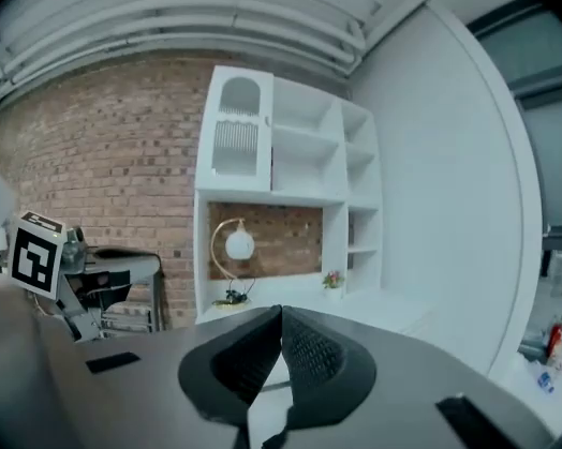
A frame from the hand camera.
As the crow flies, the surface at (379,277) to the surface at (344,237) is 379 millimeters.
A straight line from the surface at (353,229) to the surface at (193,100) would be 1395 millimeters long.
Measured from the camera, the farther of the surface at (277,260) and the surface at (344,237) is the surface at (277,260).
